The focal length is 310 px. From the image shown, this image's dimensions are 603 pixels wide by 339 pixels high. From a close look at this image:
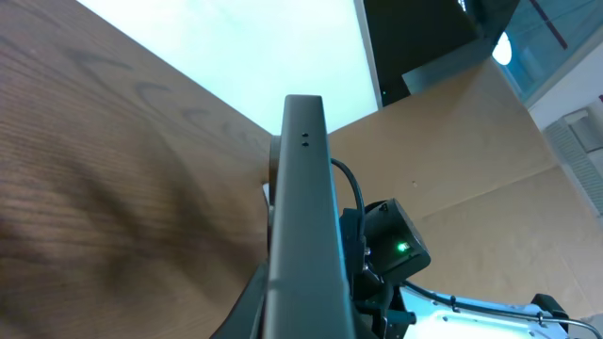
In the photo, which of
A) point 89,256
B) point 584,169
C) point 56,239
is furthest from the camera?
point 584,169

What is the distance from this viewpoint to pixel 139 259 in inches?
13.28

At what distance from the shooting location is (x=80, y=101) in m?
0.349

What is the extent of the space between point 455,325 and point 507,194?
750 millimetres

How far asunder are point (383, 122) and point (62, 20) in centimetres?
89.9

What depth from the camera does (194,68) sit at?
2.039 feet

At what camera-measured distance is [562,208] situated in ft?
2.796

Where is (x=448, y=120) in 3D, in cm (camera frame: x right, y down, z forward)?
(47.0, -16.3, 99.6)

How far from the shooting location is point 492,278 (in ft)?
2.856

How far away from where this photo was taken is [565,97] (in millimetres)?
2121

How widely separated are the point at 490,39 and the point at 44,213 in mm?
1227

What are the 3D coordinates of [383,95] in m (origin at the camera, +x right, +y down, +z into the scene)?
(0.284, -0.264, 1.084)

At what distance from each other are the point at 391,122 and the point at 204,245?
31.36 inches

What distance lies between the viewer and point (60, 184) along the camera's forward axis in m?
0.288

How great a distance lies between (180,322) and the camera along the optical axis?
1.166 ft

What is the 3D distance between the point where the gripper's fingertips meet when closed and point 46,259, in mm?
266

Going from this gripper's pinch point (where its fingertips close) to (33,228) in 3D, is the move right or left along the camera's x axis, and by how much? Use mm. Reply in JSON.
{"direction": "left", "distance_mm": 223}

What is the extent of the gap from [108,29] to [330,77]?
530 millimetres

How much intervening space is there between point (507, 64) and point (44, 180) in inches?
141.29

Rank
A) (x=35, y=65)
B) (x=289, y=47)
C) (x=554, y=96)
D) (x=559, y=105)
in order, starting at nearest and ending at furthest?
(x=35, y=65) < (x=289, y=47) < (x=554, y=96) < (x=559, y=105)

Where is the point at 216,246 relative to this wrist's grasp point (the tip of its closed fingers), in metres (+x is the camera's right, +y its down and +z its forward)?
(-0.138, 0.087, 0.389)

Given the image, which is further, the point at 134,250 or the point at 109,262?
the point at 134,250

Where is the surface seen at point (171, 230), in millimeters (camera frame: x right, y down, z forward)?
(-175, 79, 402)

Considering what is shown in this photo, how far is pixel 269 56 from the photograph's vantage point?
67.0cm

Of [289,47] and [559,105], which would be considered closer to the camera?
[289,47]

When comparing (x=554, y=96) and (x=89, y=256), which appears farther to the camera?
(x=554, y=96)

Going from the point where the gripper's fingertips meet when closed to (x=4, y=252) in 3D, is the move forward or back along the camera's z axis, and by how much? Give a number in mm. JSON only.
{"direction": "forward", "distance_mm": 132}
